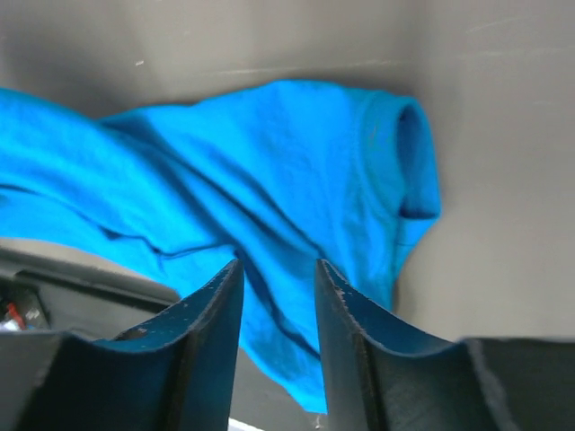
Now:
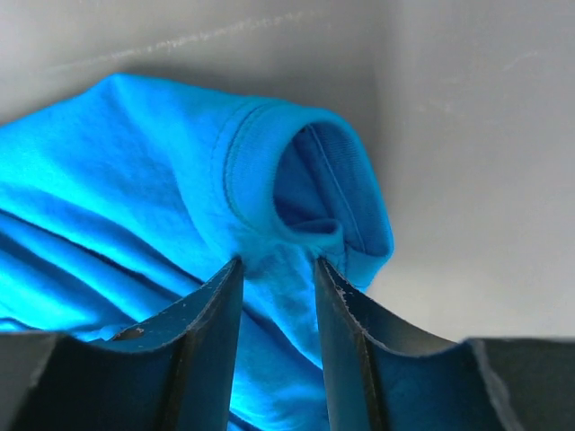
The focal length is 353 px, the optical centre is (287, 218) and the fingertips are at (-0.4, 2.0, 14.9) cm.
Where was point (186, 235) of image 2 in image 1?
[299, 188]
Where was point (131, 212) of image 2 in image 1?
[266, 168]
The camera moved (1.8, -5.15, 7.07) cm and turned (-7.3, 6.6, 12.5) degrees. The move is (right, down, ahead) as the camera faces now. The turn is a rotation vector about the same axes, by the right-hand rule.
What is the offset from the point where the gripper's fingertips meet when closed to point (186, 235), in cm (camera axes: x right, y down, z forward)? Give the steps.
In image 1: (299, 188)
Lens distortion: small
Without the rotation = (299, 188) rotated by (7.3, -6.6, -12.5) degrees = (246, 145)
Shift in y = 145 − 235 = -90 px
Pixels from centre = 145 − 218 = -73 px
Depth = (focal length × move down − pixels from centre × move ahead) ÷ shift = (353 × (-5.15) − (-73) × 7.07) ÷ (-90) = (-1817.95 − (-516.11)) ÷ (-90) = -1301.84 ÷ (-90) = 14.5 cm
Right of the camera = (x − centre x) × depth ÷ focal length = (186 − 287) × 14.5 ÷ 353 = -4.1 cm
Down from the camera = (y − centre y) × depth ÷ focal length = (235 − 218) × 14.5 ÷ 353 = 0.7 cm
From the fingertips = (right, down, depth) − fingertips = (-4.1, 0.7, 14.5) − (-0.4, 2.0, 14.9) = (-3.7, -1.3, -0.4) cm
If I closed now, would that point be between the fingertips? maybe
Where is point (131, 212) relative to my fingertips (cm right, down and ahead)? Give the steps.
In image 1: (266, 168)
Lens distortion: small
Without the rotation = (266, 168) rotated by (7.3, -6.6, -12.5) degrees = (208, 131)
Shift in y = 131 − 212 = -81 px
Pixels from centre = 131 − 218 = -87 px
Depth = (focal length × move down − pixels from centre × move ahead) ÷ shift = (353 × (-5.15) − (-87) × 7.07) ÷ (-81) = (-1817.95 − (-615.09)) ÷ (-81) = -1202.86 ÷ (-81) = 14.9 cm
Right of the camera = (x − centre x) × depth ÷ focal length = (131 − 287) × 14.9 ÷ 353 = -6.6 cm
Down from the camera = (y − centre y) × depth ÷ focal length = (212 − 218) × 14.9 ÷ 353 = -0.3 cm
From the fingertips = (right, down, depth) − fingertips = (-6.6, -0.3, 14.9) − (-0.4, 2.0, 14.9) = (-6.2, -2.3, 0.0) cm
If I closed now, would that point be between the fingertips? no
